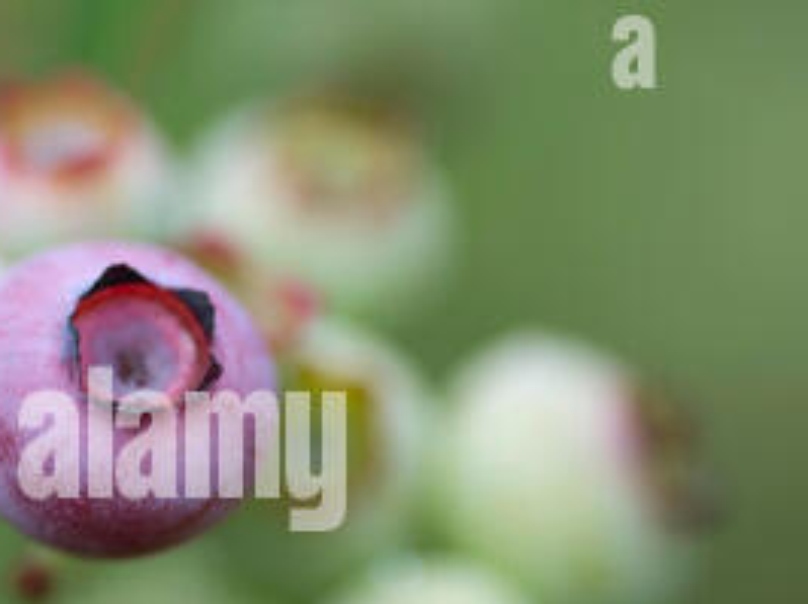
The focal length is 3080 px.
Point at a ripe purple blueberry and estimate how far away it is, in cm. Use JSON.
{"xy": [62, 359], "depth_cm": 10.4}
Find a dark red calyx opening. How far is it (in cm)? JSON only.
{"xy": [144, 335], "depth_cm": 10.4}
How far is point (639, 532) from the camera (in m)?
0.135
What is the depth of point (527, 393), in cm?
13.6
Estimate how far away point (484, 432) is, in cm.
13.5
